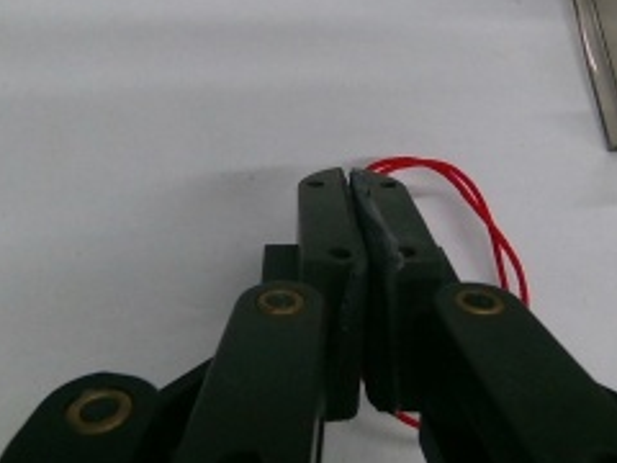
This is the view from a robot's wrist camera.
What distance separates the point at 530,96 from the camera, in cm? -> 14.5 centimeters
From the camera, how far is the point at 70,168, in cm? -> 11.5 centimeters
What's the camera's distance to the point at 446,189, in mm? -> 133 millimeters
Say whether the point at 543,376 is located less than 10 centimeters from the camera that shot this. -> yes
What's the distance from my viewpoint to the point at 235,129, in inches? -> 4.9 inches
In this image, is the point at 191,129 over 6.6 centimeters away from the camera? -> yes
